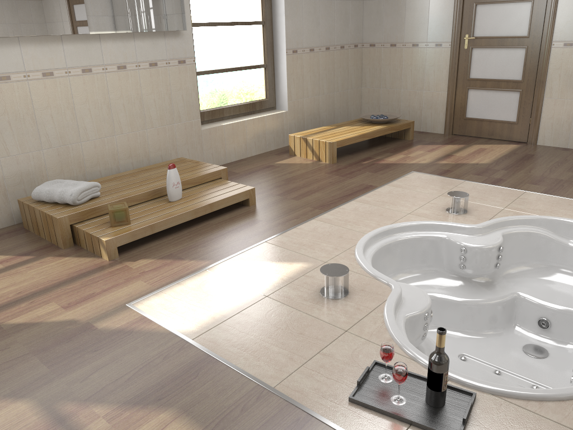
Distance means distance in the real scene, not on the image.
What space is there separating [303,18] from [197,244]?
3.41 metres

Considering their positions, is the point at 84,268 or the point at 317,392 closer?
the point at 317,392

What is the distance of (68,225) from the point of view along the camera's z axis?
3213 mm

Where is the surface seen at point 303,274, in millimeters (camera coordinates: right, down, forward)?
(96, 332, 2791)

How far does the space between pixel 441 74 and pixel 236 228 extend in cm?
373

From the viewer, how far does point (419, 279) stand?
343 centimetres

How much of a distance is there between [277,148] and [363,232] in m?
2.58

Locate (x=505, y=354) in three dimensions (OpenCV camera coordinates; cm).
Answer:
(136, 86, 307)

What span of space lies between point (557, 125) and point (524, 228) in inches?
95.8

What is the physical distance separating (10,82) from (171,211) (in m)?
1.44

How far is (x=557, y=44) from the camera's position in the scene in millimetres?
5027

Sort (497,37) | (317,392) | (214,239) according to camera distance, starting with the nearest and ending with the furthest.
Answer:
(317,392), (214,239), (497,37)

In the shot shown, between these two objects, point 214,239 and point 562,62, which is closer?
point 214,239

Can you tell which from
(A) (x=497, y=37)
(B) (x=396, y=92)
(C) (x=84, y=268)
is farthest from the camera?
(B) (x=396, y=92)

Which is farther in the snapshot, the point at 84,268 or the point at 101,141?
the point at 101,141

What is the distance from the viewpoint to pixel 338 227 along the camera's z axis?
3.42 meters

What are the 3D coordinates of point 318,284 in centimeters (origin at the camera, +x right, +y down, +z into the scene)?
(17, 37, 268)

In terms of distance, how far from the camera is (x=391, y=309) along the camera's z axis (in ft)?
7.81

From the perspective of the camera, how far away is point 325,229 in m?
3.39

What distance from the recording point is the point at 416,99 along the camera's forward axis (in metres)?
6.21

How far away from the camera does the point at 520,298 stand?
3.28 metres

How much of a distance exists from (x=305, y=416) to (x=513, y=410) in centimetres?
74

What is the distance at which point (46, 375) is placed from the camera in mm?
2037
